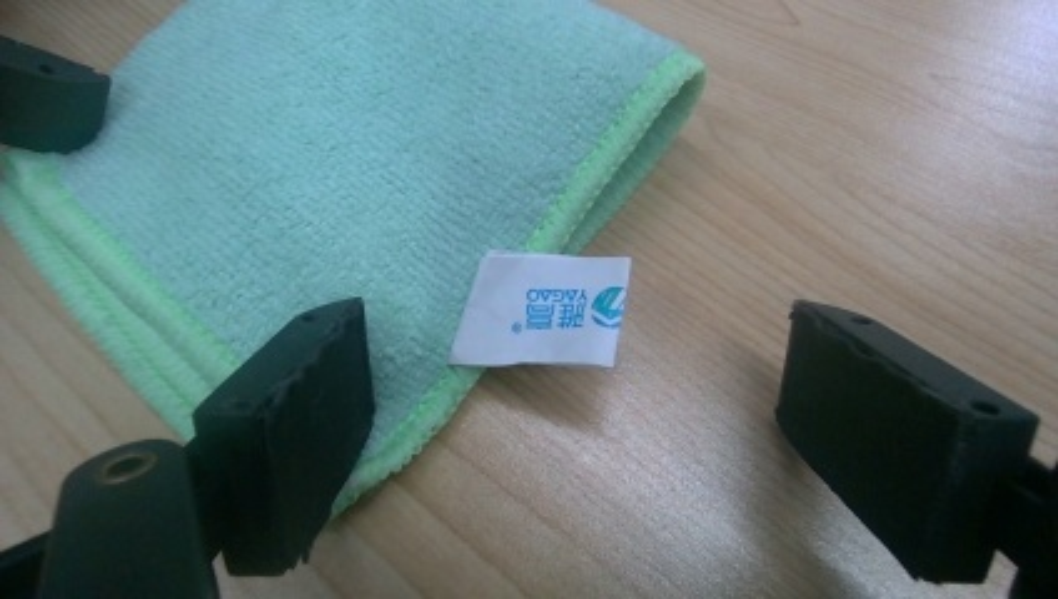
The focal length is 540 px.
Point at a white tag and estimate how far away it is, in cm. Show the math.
Location: (545, 305)
Opposite edges: (464, 308), (621, 315)
Apparent size = sqrt((621 - 464)^2 + (315 - 308)^2) = 157 px
Actual size ≈ 2.6 cm
Depth = focal length * actual size / apparent size = 540 * 2.6 / 157 = 8.9 cm
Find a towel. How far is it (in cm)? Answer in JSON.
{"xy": [348, 143], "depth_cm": 10.6}
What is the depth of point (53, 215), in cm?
12.5
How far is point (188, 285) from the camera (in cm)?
10.1
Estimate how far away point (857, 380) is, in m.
0.071
